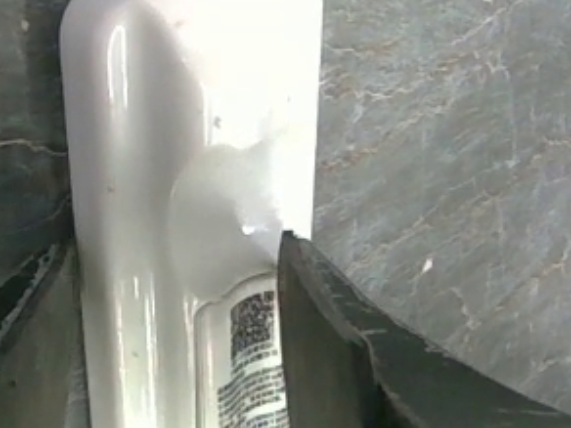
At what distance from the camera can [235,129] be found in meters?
0.140

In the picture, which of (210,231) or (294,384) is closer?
(294,384)

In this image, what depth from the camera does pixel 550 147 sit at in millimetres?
266

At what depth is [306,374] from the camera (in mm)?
112

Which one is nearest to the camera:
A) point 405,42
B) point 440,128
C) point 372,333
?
point 372,333

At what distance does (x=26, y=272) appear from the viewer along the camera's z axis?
0.397 ft

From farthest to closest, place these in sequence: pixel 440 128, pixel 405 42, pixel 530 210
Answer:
pixel 530 210
pixel 440 128
pixel 405 42

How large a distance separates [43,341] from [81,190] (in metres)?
0.037

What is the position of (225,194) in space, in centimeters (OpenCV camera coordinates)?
(-1.1, -0.3, 14.4)

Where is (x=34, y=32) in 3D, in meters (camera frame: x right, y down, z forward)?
(-0.040, -0.029, 0.128)

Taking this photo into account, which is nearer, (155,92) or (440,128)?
(155,92)

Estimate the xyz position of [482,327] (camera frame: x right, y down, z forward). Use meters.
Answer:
(0.061, 0.035, 0.278)

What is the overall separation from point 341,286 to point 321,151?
0.072 meters

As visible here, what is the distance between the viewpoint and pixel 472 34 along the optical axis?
215 millimetres

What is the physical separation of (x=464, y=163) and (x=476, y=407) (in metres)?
0.158

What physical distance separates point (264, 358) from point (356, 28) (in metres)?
0.073

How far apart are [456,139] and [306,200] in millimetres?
78

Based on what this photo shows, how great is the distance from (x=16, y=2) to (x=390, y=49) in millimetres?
95

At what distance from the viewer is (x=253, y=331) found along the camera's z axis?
0.159 m

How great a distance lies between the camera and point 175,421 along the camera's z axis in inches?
6.22

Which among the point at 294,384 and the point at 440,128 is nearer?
the point at 294,384

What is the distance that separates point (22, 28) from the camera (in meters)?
0.126

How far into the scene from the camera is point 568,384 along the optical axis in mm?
350
